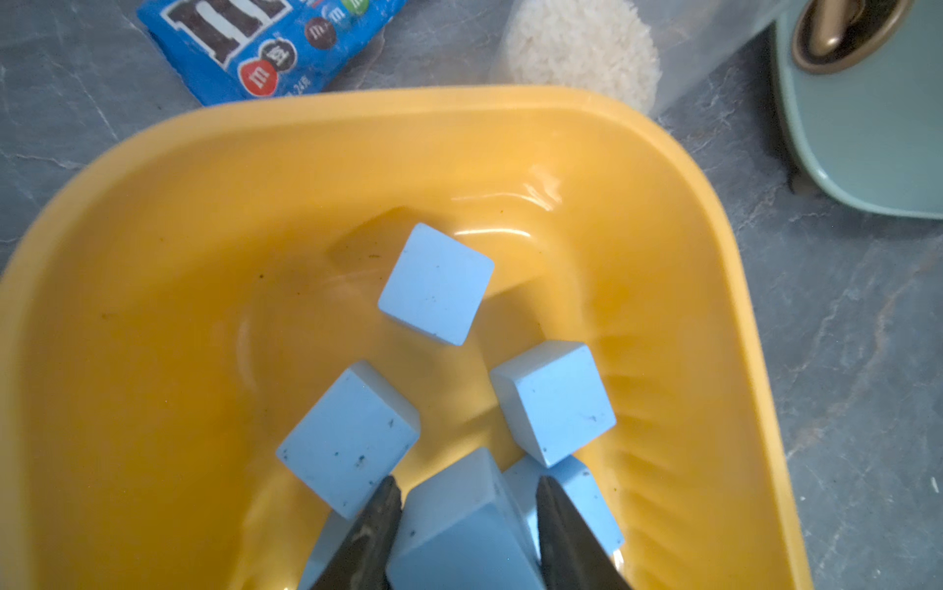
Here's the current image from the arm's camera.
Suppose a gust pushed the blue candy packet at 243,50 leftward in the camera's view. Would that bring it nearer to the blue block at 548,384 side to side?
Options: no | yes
no
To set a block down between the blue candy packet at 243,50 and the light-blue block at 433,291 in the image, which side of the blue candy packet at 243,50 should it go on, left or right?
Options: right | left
right
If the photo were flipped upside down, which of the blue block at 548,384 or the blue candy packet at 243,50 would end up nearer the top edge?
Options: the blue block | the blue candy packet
the blue block
